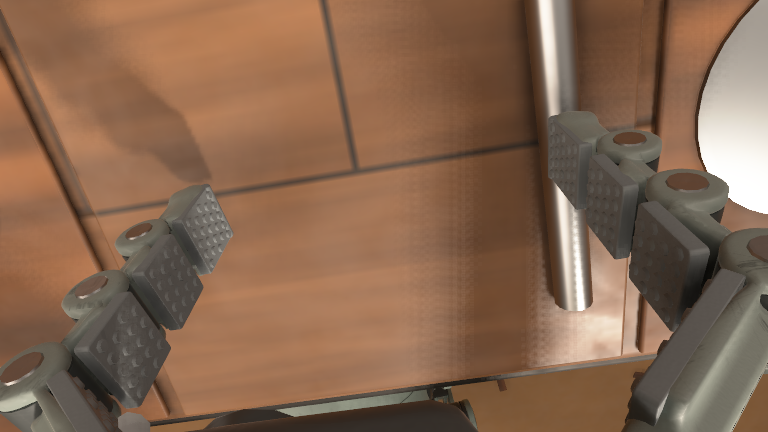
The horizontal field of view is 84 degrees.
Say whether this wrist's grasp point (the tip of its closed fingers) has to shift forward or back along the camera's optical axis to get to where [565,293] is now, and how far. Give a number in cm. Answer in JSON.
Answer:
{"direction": "forward", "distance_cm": 3.4}

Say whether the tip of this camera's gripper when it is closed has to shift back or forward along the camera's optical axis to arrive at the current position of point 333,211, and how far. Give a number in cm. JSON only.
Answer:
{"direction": "forward", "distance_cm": 2.9}

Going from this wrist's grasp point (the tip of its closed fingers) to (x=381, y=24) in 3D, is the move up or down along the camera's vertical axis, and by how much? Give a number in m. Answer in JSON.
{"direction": "up", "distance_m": 0.055}

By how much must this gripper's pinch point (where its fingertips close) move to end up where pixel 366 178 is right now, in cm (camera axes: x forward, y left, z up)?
(2.4, 0.5, 0.2)

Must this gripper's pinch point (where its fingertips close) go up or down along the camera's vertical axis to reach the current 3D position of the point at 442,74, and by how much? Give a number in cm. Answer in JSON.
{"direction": "up", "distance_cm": 4.0}

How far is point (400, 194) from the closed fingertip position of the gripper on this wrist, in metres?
0.03

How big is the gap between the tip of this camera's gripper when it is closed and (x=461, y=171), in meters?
0.04

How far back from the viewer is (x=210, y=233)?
0.14m

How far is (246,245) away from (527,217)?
12.1 cm

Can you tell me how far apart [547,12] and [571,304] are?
11.7 cm

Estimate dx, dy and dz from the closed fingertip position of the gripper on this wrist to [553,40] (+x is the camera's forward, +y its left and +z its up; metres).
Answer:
(-0.006, -0.059, 0.046)

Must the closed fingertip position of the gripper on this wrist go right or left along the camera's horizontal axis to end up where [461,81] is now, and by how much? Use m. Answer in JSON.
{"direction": "right", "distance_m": 0.031}

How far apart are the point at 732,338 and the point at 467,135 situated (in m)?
0.12

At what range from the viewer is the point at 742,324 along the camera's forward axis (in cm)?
6.6

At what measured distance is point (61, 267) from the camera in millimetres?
187

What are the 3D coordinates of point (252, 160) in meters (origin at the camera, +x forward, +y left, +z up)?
(0.169, 0.052, 0.022)

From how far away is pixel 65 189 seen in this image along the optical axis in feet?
0.58

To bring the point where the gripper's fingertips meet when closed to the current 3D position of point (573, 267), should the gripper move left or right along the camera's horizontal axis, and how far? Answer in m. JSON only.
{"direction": "right", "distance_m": 0.080}

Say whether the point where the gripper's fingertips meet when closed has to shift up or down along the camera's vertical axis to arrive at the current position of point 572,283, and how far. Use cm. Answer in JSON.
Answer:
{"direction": "down", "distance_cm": 4.2}

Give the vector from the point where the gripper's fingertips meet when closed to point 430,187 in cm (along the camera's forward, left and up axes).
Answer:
(2.5, -2.1, -0.1)
